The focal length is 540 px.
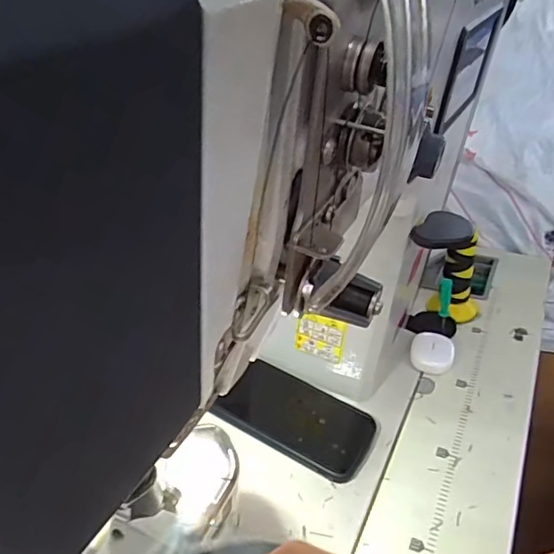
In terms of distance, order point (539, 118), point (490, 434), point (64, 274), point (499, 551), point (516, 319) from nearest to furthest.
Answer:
point (64, 274) < point (499, 551) < point (490, 434) < point (516, 319) < point (539, 118)

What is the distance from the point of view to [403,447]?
51.5 cm

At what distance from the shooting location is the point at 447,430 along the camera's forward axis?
21.03 inches

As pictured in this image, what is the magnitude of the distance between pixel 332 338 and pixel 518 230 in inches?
16.46

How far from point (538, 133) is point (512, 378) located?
0.385m

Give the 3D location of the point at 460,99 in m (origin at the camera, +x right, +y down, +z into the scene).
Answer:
(0.158, -0.154, 0.466)

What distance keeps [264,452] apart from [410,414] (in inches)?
6.17

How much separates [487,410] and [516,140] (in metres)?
0.436

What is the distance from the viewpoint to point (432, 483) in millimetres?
484

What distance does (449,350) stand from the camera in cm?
60.6

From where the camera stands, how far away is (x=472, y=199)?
81.8cm

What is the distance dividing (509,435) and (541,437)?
1.316 ft

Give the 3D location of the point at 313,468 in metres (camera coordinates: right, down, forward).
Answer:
(0.034, 0.174, 0.490)

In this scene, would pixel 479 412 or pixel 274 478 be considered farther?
pixel 479 412

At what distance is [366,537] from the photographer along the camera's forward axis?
44.5cm

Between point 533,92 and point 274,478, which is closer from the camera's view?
point 274,478

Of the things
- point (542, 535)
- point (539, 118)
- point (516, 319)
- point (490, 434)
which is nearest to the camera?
point (490, 434)

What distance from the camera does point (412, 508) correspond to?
465mm

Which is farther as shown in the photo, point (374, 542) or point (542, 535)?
point (542, 535)

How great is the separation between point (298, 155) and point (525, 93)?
74.0 centimetres

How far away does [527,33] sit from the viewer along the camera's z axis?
831 mm

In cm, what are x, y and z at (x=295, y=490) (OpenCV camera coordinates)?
(1.6, 18.7, 47.4)

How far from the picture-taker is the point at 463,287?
0.654 meters
